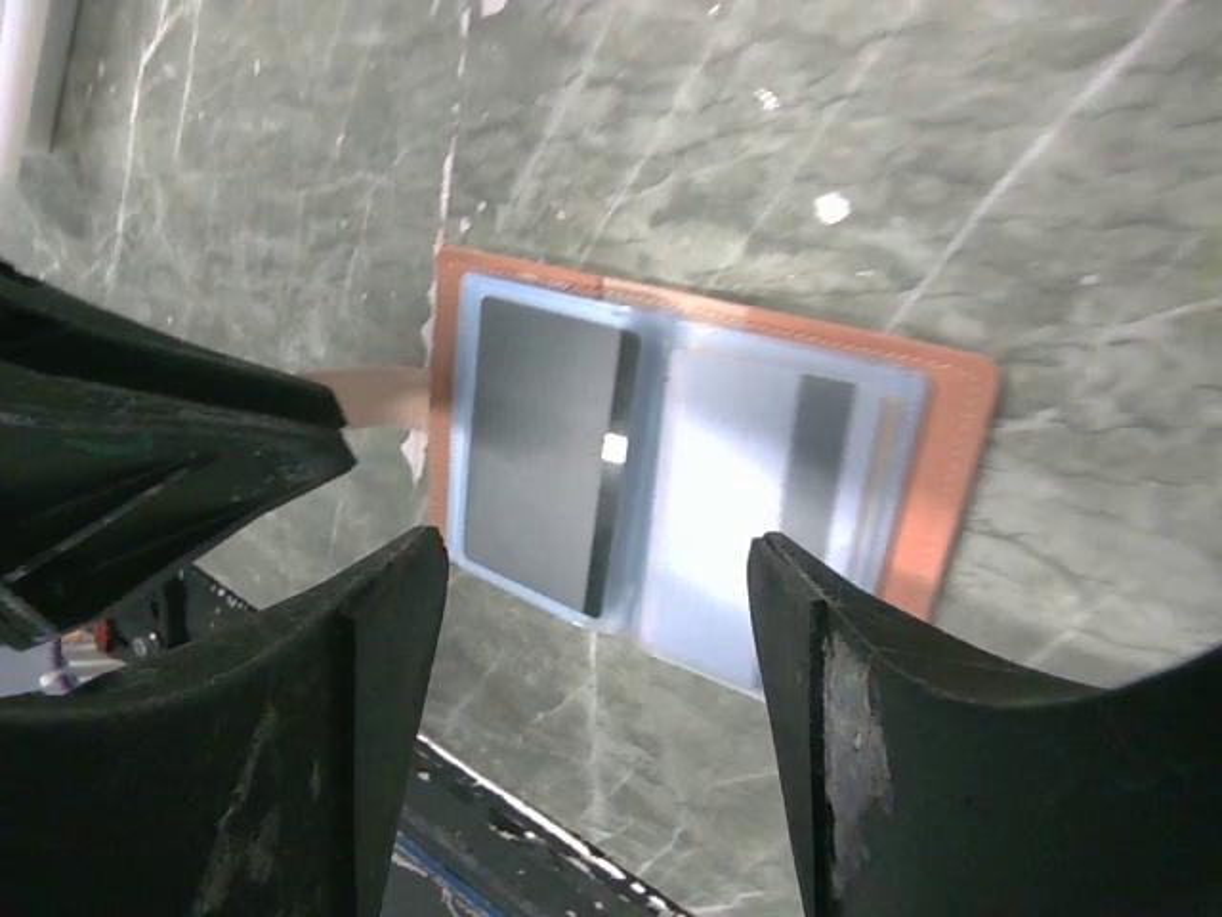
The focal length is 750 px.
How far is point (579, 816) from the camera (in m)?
0.263
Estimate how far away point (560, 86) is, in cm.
20.0
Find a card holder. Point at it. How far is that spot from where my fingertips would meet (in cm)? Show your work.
Where the fingertips would meet: pixel (609, 538), depth ≈ 14.9 cm
Card holder: pixel (625, 428), depth ≈ 20.0 cm
Ahead = object depth - fingertip depth = 20.0 - 14.9 = 5.1 cm
Right of the fingertips ≈ 0.3 cm
Down from the fingertips ≈ -2.3 cm
Total distance = √(ahead² + right² + down²) = √(5.1² + 0.3² + (-2.3)²) = 5.6 cm
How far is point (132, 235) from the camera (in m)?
0.320
